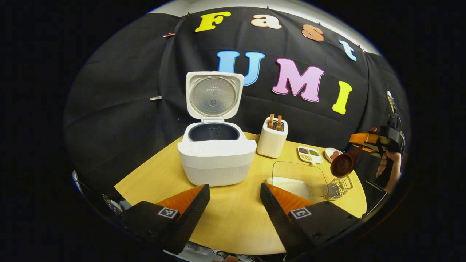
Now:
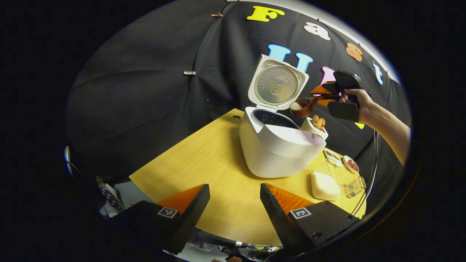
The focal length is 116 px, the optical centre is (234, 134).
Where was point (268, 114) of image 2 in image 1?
[214, 126]
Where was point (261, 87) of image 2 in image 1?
[197, 102]
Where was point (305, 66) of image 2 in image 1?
[257, 64]
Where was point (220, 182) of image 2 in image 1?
[168, 190]
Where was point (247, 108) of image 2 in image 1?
[189, 126]
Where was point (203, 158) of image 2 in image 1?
[159, 172]
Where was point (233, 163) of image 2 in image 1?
[181, 175]
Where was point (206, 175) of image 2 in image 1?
[159, 185]
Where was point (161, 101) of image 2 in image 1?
[138, 128]
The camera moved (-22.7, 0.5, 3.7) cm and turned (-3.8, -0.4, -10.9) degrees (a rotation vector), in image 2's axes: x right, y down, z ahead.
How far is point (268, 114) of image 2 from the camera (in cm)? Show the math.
Same point in image 1: (214, 126)
Lens distortion: small
Corrected for the turn = (214, 126) rotated by (3.8, 0.4, 10.9) degrees = (217, 115)
Shift in x = 217 - 268 = -51 px
Pixels from centre = 217 - 234 = -17 px
Depth = (focal length × move right - pixels from centre × move ahead) / shift = (116 × (-22.7) - (-17) × 3.7) / (-51) = (-2633.2 - (-62.9)) / (-51) = -2570.3 / (-51) = 50.4 cm
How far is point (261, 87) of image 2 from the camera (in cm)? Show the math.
Same point in image 1: (197, 102)
Lens distortion: too large to triangulate
Depth ≈ 42.7 cm
